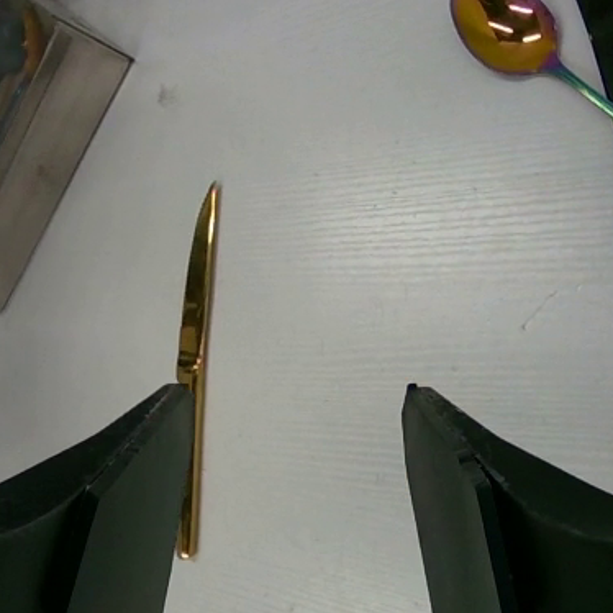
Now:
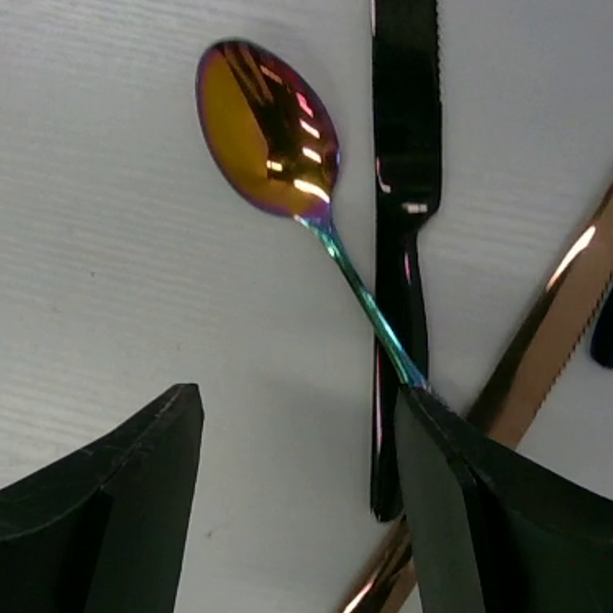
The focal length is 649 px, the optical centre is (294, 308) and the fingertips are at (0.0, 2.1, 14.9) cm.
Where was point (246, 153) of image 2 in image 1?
[484, 32]
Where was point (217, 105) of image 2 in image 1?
[464, 17]
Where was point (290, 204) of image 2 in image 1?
[527, 58]
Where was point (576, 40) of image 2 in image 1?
out of view
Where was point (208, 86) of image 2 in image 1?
[458, 8]
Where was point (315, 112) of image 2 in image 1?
out of view
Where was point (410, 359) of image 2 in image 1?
out of view
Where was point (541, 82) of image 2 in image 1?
out of view
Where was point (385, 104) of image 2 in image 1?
out of view
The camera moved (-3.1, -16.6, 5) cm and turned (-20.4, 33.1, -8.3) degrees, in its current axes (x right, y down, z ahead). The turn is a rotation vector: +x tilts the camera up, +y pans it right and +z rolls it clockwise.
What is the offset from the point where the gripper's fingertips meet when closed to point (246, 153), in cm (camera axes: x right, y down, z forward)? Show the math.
In image 1: (484, 32)
Lens distortion: small
With the camera's turn undone = (484, 32) rotated by (20.4, -33.1, 8.3) degrees = (163, -289)
Shift in y = -289 - 153 = -442 px
Pixels from centre = -289 - 308 = -597 px
Depth = (focal length * move down - pixels from centre * move ahead) / shift = (649 * (-16.6) - (-597) * 5) / (-442) = (-10773.4 - (-2985)) / (-442) = -7788.4 / (-442) = 17.6 cm
Right of the camera = (x - centre x) * depth / focal length = (246 - 294) * 17.6 / 649 = -1.3 cm
Down from the camera = (y - centre y) * depth / focal length = (153 - 308) * 17.6 / 649 = -4.2 cm
From the fingertips = (right, down, depth) - fingertips = (-1.3, -4.2, 17.6) - (0.0, 2.1, 14.9) = (-1.3, -6.3, 2.7) cm
Is that point where the fingertips would close? no
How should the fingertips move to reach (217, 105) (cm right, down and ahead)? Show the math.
In image 1: (464, 17)
Lens distortion: small
With the camera's turn undone = (464, 17) rotated by (20.4, -33.1, 8.3) degrees = (142, -325)
Shift in y = -325 - 105 = -430 px
Pixels from centre = -325 - 308 = -633 px
Depth = (focal length * move down - pixels from centre * move ahead) / shift = (649 * (-16.6) - (-633) * 5) / (-430) = (-10773.4 - (-3165)) / (-430) = -7608.4 / (-430) = 17.7 cm
Right of the camera = (x - centre x) * depth / focal length = (217 - 294) * 17.7 / 649 = -2.1 cm
Down from the camera = (y - centre y) * depth / focal length = (105 - 308) * 17.7 / 649 = -5.5 cm
From the fingertips = (right, down, depth) - fingertips = (-2.1, -5.5, 17.7) - (0.0, 2.1, 14.9) = (-2.1, -7.6, 2.8) cm
Is that point where the fingertips would close? no
